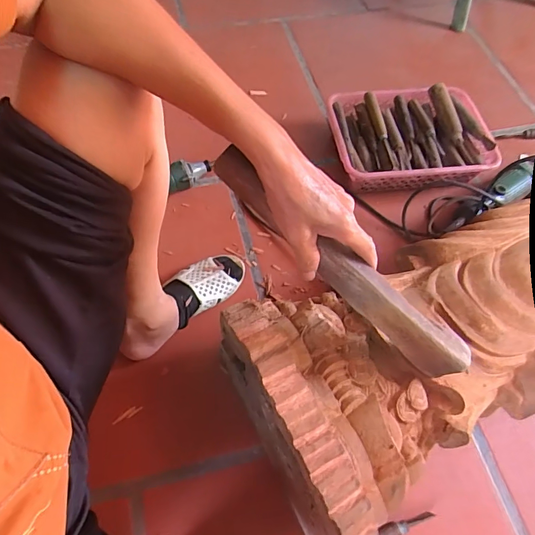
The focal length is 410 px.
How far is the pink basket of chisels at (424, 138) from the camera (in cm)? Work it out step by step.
Opposite edges: (336, 145), (489, 130)
Actual span ≈ 32.2 cm
Span in pixels = √((489 − 336)² + (145 − 130)²) = 154 px
Distance from the camera = focal length × actual span / span in pixels = 410 × 32.2 / 154 = 85.7 cm
